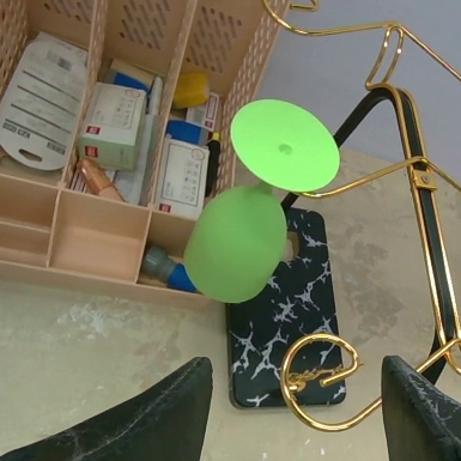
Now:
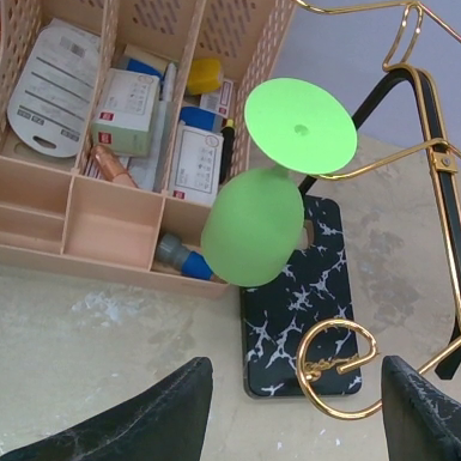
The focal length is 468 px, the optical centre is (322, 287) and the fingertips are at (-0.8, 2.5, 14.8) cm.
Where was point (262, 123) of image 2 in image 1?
[248, 142]
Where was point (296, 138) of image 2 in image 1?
[280, 157]
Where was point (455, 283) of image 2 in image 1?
[434, 296]
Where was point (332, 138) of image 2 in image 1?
[315, 157]
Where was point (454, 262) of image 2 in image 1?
[433, 277]
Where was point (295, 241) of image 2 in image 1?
[280, 253]
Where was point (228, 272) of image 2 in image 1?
[212, 287]
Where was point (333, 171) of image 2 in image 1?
[316, 189]
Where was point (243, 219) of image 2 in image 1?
[228, 234]
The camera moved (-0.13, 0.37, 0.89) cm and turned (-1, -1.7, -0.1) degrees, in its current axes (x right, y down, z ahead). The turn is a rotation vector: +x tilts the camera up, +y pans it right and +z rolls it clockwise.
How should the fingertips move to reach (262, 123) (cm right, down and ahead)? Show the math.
Match in image 1: (248, 142)
Lens distortion: small, but the point shifts too little to triangulate reliably
Depth: about 28.3 cm
Right of the camera = (x - centre x) * depth / focal length = (262 - 322) * 28.3 / 468 = -3.6 cm
Down from the camera = (y - centre y) * depth / focal length = (123 - 287) * 28.3 / 468 = -9.9 cm
From the fingertips = (right, down, depth) - fingertips = (-3.6, -9.9, 28.3) - (-0.8, 2.5, 14.8) = (-2.8, -12.4, 13.5) cm
Between the fingers? no
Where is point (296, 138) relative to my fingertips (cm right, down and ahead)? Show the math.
Match in image 1: (280, 157)
Lens distortion: small
Without the rotation = (280, 157) rotated by (1, 1.7, 0.1) degrees = (294, 148)
Shift in y = 148 - 138 = 10 px
Pixels from centre = 148 - 287 = -139 px
Depth = (focal length * move down - pixels from centre * move ahead) / shift = (468 * 0.37 - (-139) * 0.89) / 10 = (173.16 - (-123.71)) / 10 = 296.87 / 10 = 29.7 cm
Right of the camera = (x - centre x) * depth / focal length = (296 - 322) * 29.7 / 468 = -1.6 cm
Down from the camera = (y - centre y) * depth / focal length = (138 - 287) * 29.7 / 468 = -9.5 cm
From the fingertips = (right, down, depth) - fingertips = (-1.6, -9.5, 29.7) - (-0.8, 2.5, 14.8) = (-0.8, -12.0, 14.9) cm
Between the fingers? no
